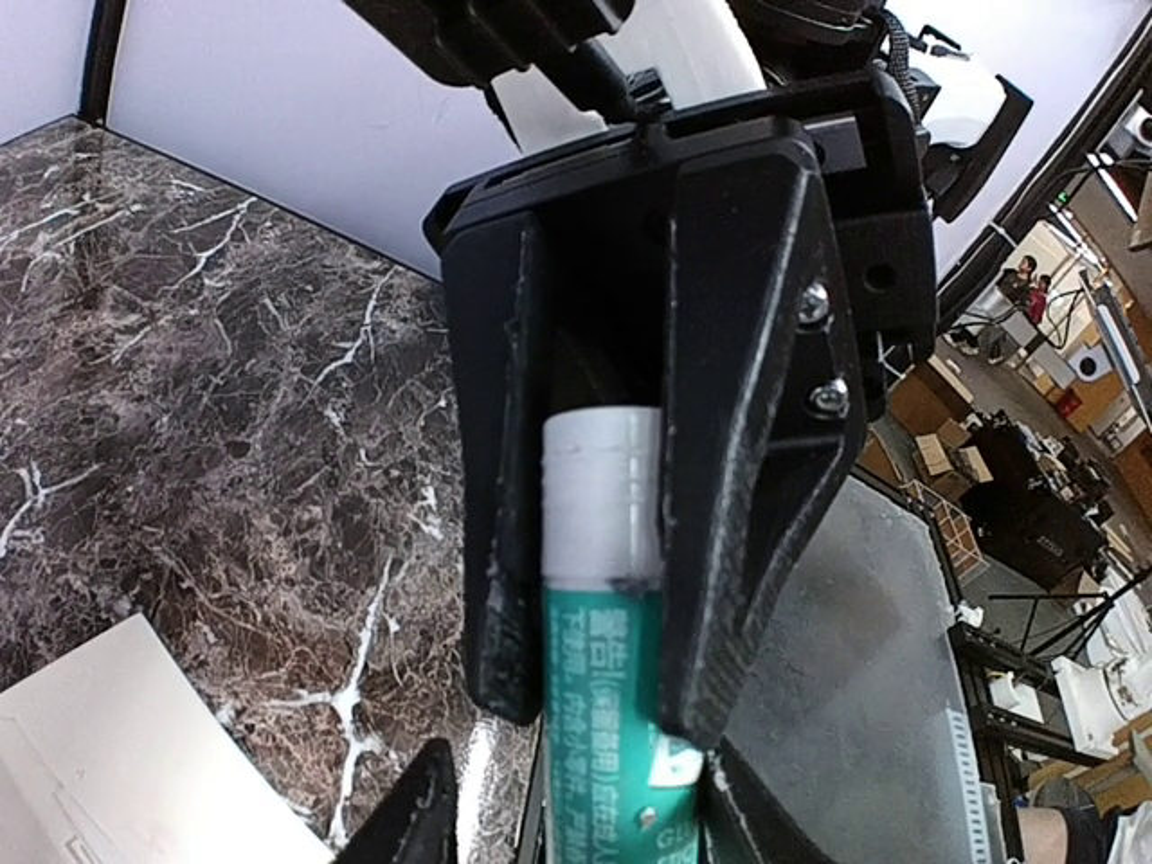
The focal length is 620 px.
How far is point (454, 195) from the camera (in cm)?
12.6
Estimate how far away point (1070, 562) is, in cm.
275.6
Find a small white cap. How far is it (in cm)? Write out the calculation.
Pixel: (602, 450)
Edge pixels: (601, 409), (601, 585)
Span in pixels = 585 - 409 = 176 px
Real span ≈ 2.2 cm
Depth = focal length · real span / span in pixels = 620 · 2.2 / 176 = 7.8 cm
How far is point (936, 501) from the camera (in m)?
2.58
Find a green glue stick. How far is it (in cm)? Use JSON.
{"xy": [621, 778], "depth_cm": 6.9}
